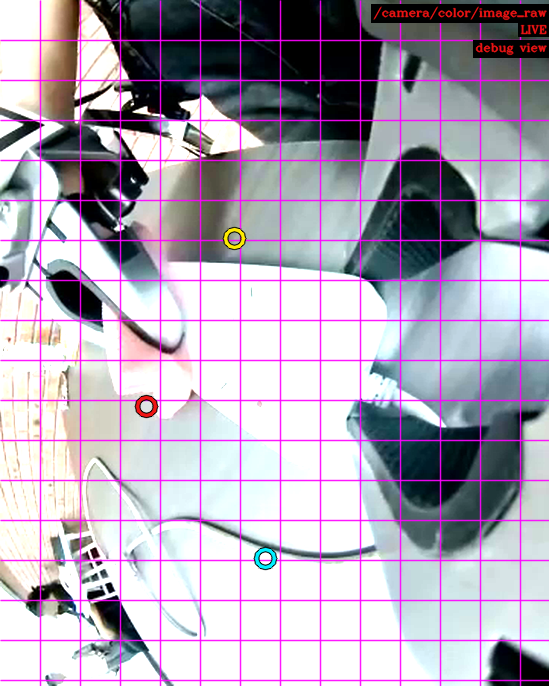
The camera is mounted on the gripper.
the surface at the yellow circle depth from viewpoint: 7.0 in
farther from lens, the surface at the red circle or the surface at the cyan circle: The surface at the red circle
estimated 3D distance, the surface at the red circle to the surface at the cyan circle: 7.5 in
